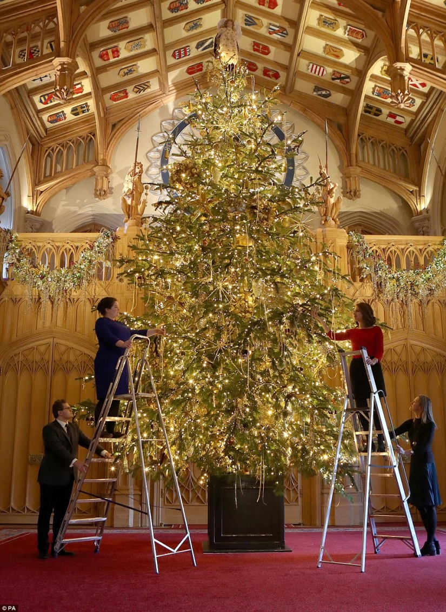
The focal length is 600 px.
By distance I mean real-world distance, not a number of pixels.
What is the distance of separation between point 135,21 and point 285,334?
21.4ft

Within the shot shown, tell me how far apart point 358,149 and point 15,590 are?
9.62 meters

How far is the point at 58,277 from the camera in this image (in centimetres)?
797

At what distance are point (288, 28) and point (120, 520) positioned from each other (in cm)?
800

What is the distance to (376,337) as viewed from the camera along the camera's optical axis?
4.46 m

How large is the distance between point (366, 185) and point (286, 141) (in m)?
5.26

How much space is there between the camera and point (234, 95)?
19.8ft

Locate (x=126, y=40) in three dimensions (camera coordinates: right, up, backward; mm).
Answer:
(-1542, 4249, -9578)

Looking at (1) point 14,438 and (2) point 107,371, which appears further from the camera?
(1) point 14,438

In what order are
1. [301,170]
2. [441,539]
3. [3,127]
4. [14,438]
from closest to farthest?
[441,539] → [14,438] → [3,127] → [301,170]

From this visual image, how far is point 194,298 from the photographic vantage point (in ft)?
17.6

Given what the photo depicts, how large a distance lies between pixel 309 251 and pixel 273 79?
6653 mm

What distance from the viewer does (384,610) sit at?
2.64 m

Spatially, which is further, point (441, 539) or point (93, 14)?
point (93, 14)

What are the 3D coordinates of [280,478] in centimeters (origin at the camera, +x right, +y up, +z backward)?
(46, -138, -479)

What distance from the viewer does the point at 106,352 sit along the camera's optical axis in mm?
4441

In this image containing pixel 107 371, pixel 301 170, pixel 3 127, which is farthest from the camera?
pixel 301 170

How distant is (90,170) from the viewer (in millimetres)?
10711

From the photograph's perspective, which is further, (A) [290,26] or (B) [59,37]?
(A) [290,26]

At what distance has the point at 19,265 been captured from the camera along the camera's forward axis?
792 cm

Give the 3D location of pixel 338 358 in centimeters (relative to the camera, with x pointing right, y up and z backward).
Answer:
(106, -48, -549)

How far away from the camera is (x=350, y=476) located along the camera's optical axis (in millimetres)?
4809

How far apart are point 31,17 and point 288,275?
17.4 feet
